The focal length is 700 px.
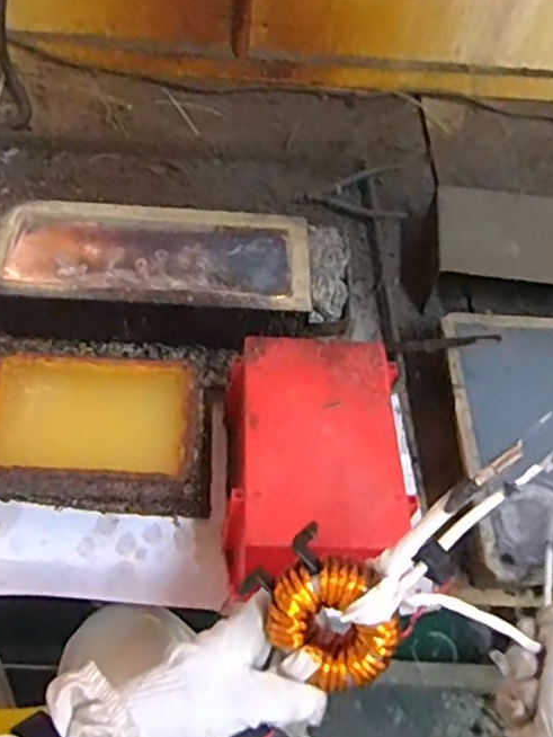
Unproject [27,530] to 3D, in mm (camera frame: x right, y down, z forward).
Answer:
(-233, 150, 636)

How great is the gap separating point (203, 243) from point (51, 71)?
529 mm

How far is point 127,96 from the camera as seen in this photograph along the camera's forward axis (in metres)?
1.059

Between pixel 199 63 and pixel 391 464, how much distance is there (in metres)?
0.798

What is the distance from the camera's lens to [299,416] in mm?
613

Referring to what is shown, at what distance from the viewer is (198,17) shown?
106.7cm

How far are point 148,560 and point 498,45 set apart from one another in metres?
0.954

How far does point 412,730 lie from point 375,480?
985mm

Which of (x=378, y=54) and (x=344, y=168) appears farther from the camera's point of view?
(x=378, y=54)

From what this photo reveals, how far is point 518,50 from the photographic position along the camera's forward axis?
3.693 feet

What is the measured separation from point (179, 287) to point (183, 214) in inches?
4.70

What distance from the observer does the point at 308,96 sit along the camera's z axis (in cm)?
111.7

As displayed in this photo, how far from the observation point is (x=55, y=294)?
0.697 metres

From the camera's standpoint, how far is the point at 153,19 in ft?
3.510

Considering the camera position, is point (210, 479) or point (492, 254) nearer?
point (210, 479)

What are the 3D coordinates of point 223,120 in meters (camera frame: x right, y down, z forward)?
(-0.085, -0.381, 1.073)

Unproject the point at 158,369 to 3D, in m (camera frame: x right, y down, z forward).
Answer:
(-0.119, 0.001, 0.687)

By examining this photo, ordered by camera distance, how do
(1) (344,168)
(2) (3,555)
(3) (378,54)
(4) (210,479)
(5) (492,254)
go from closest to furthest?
(2) (3,555)
(4) (210,479)
(5) (492,254)
(1) (344,168)
(3) (378,54)

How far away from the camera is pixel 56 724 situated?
38.6 cm

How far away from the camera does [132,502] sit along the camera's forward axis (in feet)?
2.158

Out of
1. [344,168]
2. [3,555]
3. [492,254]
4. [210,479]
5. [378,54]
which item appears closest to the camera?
[3,555]

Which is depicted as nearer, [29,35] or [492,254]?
[492,254]

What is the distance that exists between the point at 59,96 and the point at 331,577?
89.5 centimetres
